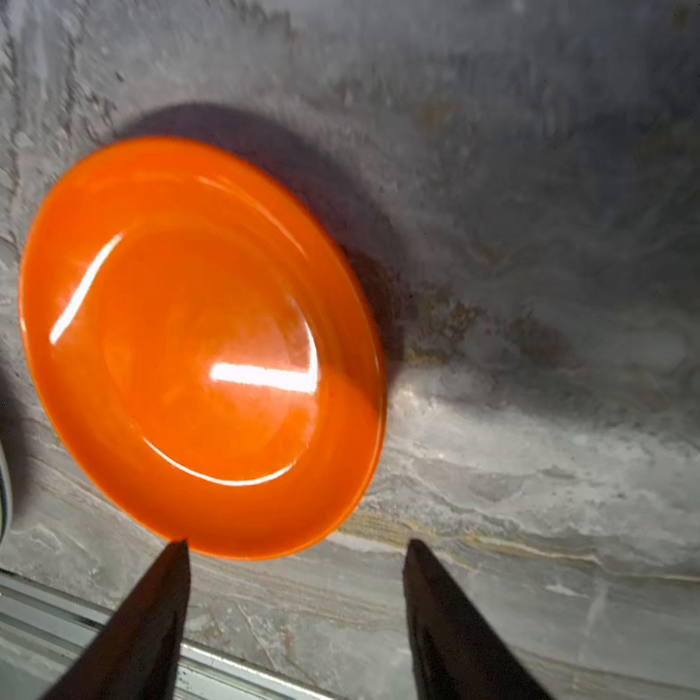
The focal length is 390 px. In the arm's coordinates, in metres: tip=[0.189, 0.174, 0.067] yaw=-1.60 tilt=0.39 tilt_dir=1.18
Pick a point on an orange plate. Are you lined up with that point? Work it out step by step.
Orange plate: at (204, 348)
Going straight down, the gripper lands at: (338, 456)
Gap right in the picture ≈ -0.055 m
Gap up in the picture ≈ 0.027 m
Picture right, in the arm's axes = (cos(yaw), sin(yaw)) = (cos(-1.60), sin(-1.60)) = (-0.029, -1.000)
Picture up, in the arm's axes = (-sin(yaw), cos(yaw)) = (1.000, -0.029)
Move = gap right × picture right + gap up × picture up = -0.055 × (-0.029, -1.000) + 0.027 × (1.000, -0.029) = (0.029, 0.054) m
New position = tip + move = (0.189, 0.174) + (0.029, 0.054) = (0.218, 0.228) m
Length of the move = √(0.029² + 0.054²) = 0.061 m
Lined up (within 0.02 m)? 0.061 ≥ 0.02, so no
